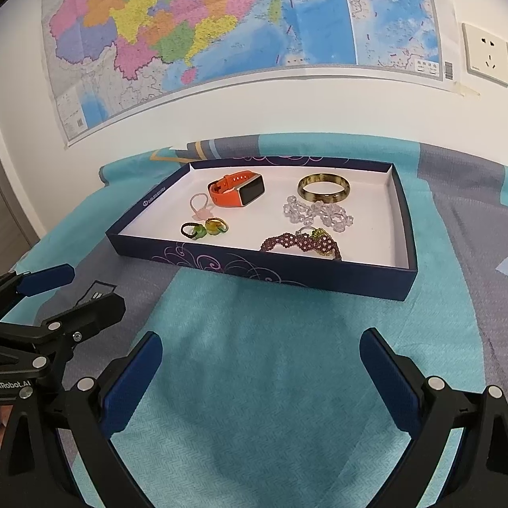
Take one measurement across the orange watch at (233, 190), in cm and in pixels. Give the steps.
Real span ≈ 6.4 cm
Edge pixels: (210, 196), (263, 184)
Span in the image = √((263 − 210)² + (196 − 184)²) = 54 px
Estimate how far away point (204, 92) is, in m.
0.337
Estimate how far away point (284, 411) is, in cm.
11.6
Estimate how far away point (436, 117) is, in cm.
24.1
